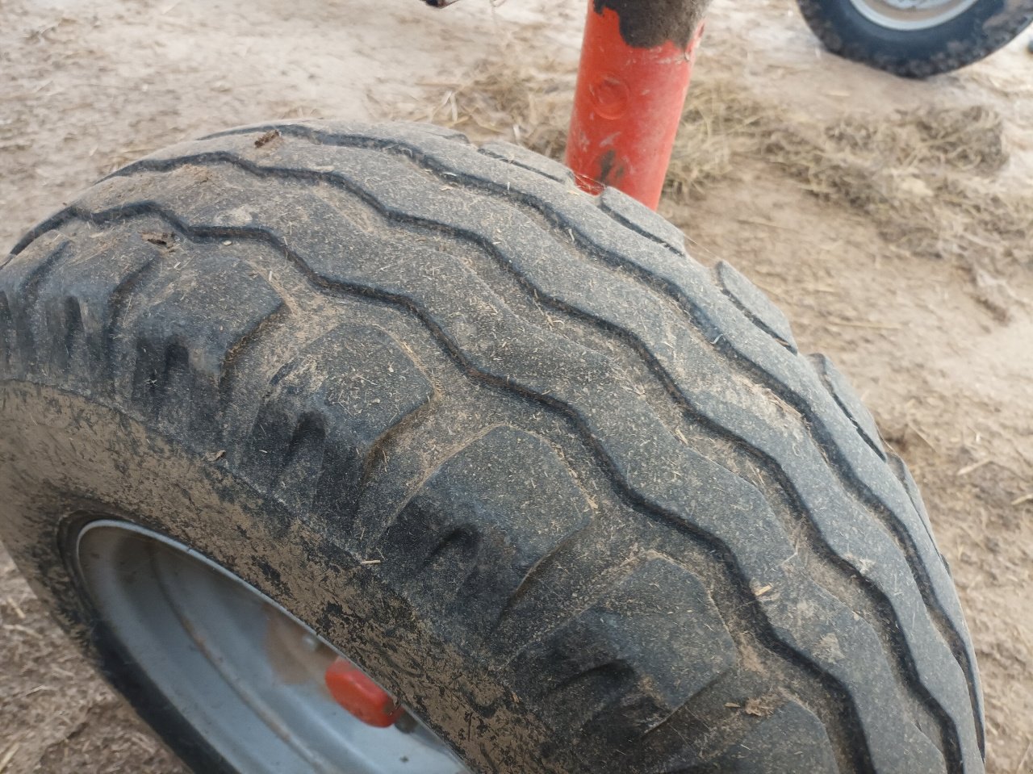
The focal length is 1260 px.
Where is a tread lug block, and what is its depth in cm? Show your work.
Pixel: (633, 655)
Opposite edges: (548, 703), (715, 608)
Size in pixels = √((715 − 548)² + (703 − 608)²) = 192 px
Actual size ≈ 7.5 cm
Distance = focal length × actual size / size in pixels = 1260 × 7.5 / 192 = 49.2 cm
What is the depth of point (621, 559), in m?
0.495
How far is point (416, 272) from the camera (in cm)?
52.8
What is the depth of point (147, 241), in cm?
54.8
